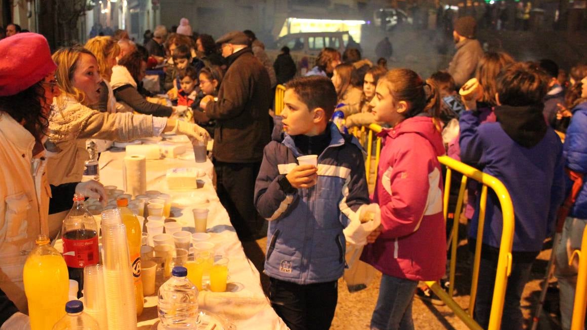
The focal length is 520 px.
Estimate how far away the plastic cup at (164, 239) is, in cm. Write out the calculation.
Endpoints: (152, 240), (174, 240)
Physical size ≈ 10.5 cm
Size in the image = 174 − 152 = 22 px
Depth = focal length × physical size / size in the image = 520 × 10.5 / 22 = 248.2 cm
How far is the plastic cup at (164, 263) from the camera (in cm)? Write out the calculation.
Endpoints: (163, 243), (165, 280)
Physical size ≈ 17.1 cm
Size in the image = √((165 − 163)² + (280 − 243)²) = 37 px
Depth = focal length × physical size / size in the image = 520 × 17.1 / 37 = 240.3 cm
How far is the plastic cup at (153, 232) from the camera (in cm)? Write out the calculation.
Endpoints: (152, 220), (152, 246)
Physical size ≈ 13.6 cm
Size in the image = 246 − 220 = 26 px
Depth = focal length × physical size / size in the image = 520 × 13.6 / 26 = 272.0 cm
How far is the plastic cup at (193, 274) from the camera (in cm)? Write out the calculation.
Endpoints: (192, 255), (198, 290)
Physical size ≈ 16.4 cm
Size in the image = √((198 − 192)² + (290 − 255)²) = 36 px
Depth = focal length × physical size / size in the image = 520 × 16.4 / 36 = 236.9 cm
